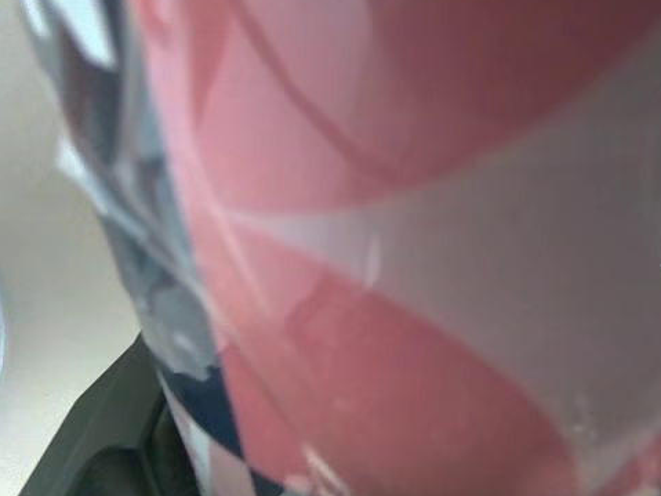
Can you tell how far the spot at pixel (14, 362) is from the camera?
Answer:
Roughly 4.5 in
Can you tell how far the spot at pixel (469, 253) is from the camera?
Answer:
Roughly 1.9 in
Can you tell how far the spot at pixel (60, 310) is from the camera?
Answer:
Roughly 4.4 in
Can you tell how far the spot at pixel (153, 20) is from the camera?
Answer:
Roughly 2.0 in
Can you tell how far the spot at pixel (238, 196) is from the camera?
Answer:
Roughly 2.0 in
